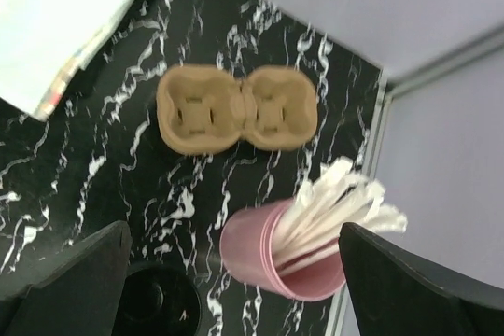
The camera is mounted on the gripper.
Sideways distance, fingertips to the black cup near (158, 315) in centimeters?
Left 8.6 cm.
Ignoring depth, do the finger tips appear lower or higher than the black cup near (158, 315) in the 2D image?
Higher.
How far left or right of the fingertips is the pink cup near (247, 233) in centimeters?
Right 1.4 cm.
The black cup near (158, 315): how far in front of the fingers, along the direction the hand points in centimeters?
6.6 cm.
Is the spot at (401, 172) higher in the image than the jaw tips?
Yes.
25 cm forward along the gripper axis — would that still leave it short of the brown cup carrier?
Yes.
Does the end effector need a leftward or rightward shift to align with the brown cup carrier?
Left.
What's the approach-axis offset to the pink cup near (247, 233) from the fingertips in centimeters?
14.3 cm.
